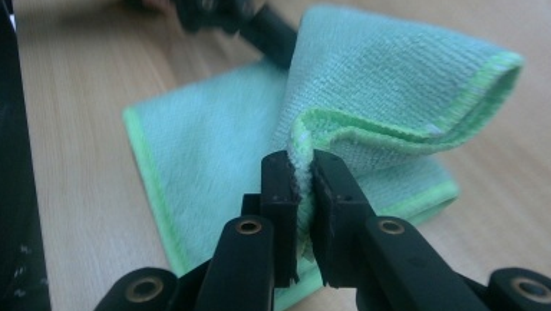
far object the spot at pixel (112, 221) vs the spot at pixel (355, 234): spot at pixel (112, 221)
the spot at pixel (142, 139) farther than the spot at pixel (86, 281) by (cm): 3.0
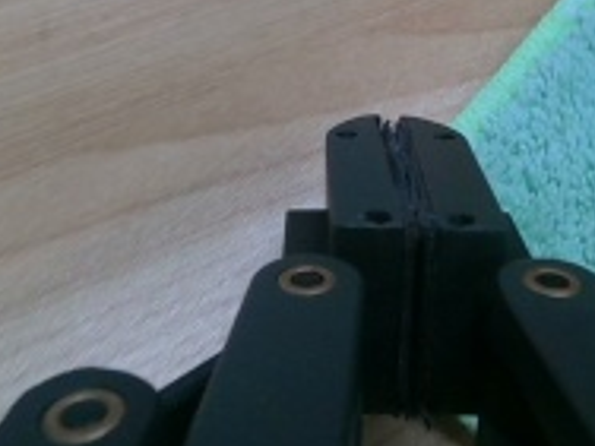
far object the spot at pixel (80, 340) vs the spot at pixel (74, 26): spot at pixel (74, 26)
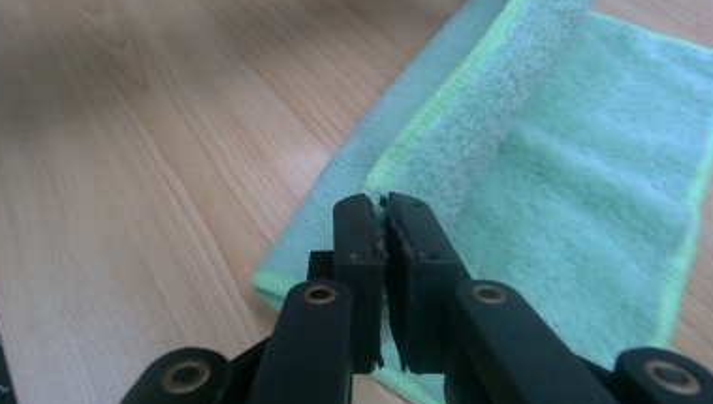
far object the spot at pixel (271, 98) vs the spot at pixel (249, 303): spot at pixel (271, 98)
